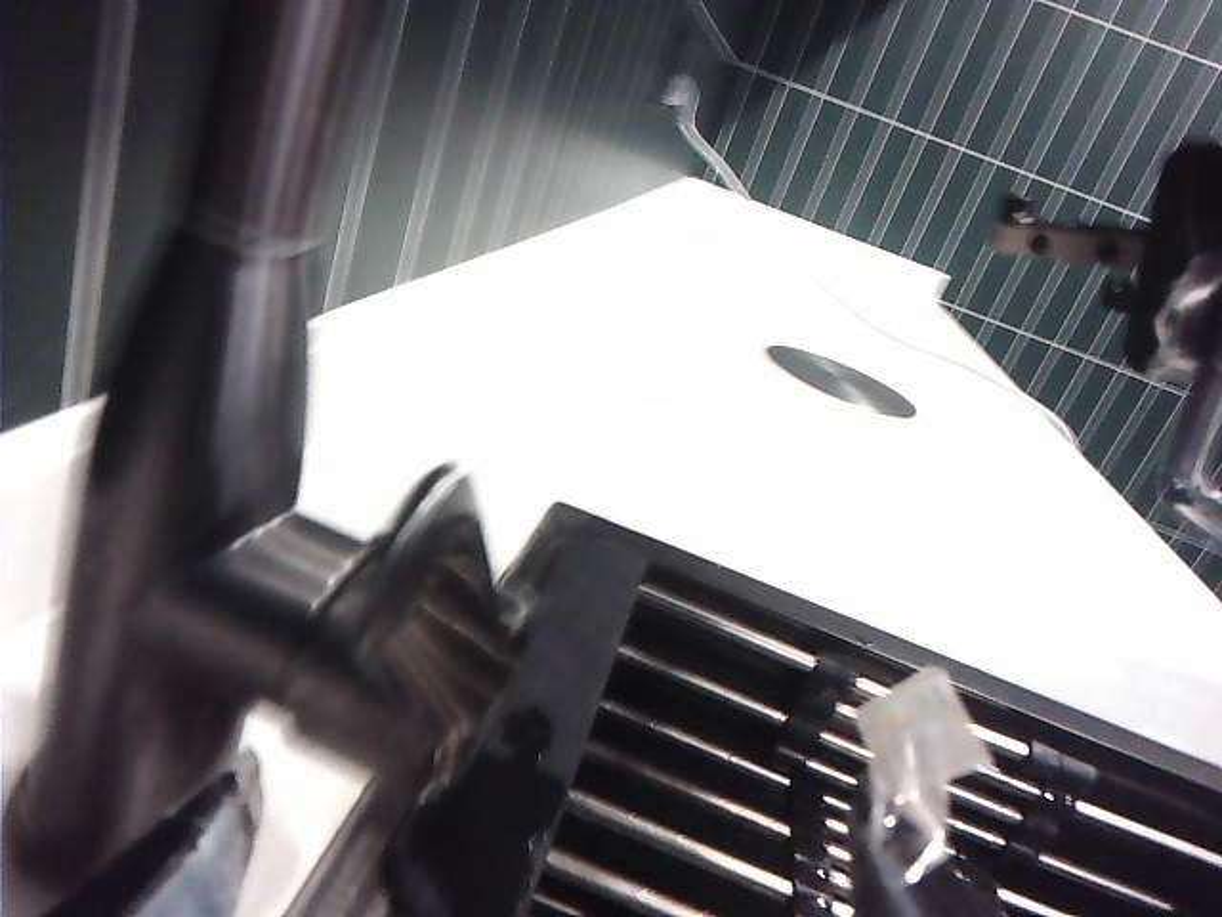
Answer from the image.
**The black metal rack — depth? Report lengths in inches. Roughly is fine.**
16 inches.

